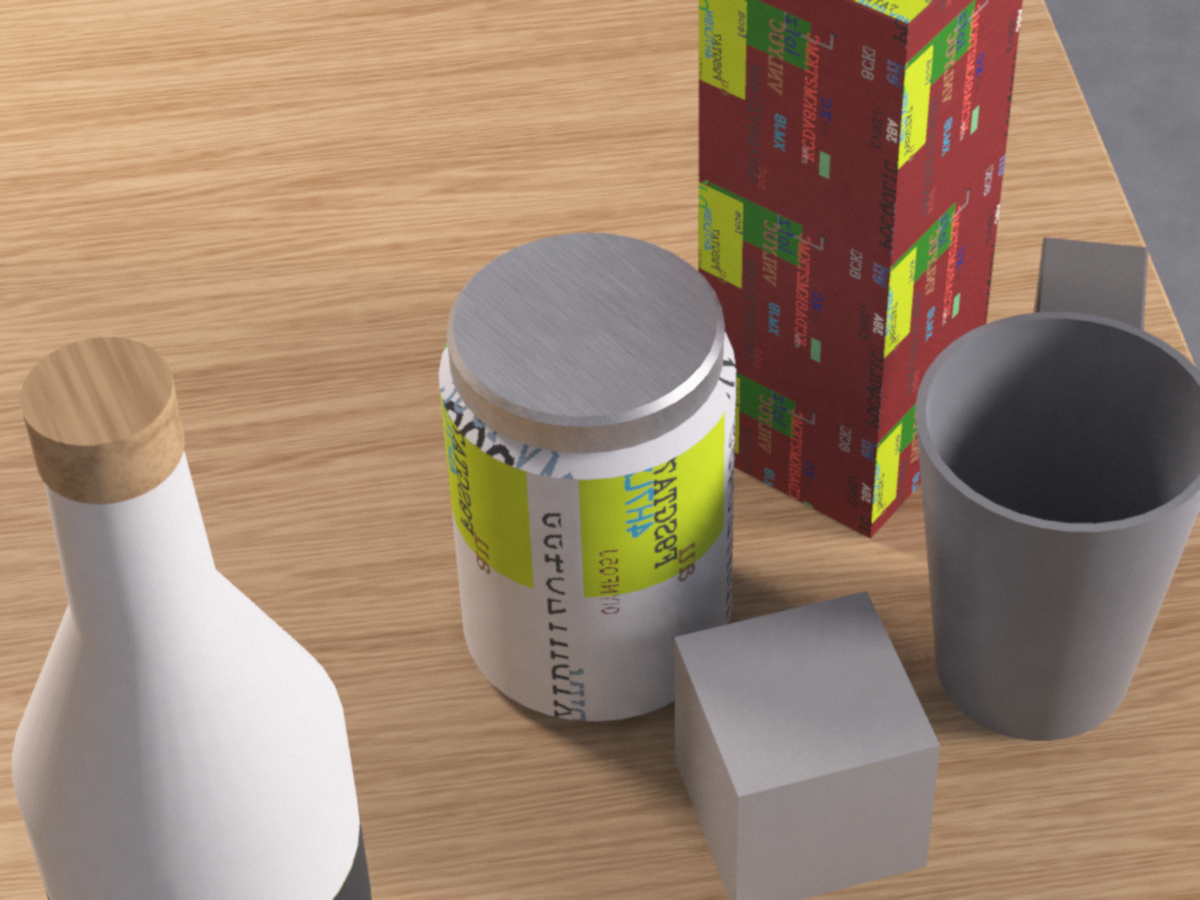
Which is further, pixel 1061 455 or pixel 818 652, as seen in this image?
pixel 1061 455

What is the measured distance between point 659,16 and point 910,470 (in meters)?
0.28

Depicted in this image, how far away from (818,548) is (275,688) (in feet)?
1.11

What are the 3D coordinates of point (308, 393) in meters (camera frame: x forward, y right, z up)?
(0.944, -0.104, 0.020)

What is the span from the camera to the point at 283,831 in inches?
23.08

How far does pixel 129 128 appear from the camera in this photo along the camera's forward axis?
104.7 centimetres

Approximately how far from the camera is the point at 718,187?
82.6cm

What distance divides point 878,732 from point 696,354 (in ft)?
0.39

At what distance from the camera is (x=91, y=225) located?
100.8 centimetres

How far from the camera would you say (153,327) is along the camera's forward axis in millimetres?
969

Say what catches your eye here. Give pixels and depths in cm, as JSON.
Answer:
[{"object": "jar", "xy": [589, 470], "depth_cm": 75.1}, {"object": "cup", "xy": [1062, 456], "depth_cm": 83.1}]

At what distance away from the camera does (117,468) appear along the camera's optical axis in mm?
518

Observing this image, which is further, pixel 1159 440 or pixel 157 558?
pixel 1159 440

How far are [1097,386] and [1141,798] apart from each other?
0.13 meters

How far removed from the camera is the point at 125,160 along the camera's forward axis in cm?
103.4

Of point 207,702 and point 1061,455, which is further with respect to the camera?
point 1061,455

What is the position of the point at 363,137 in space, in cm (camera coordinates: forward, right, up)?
(104.0, -9.3, 12.2)

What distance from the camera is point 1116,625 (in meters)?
0.78
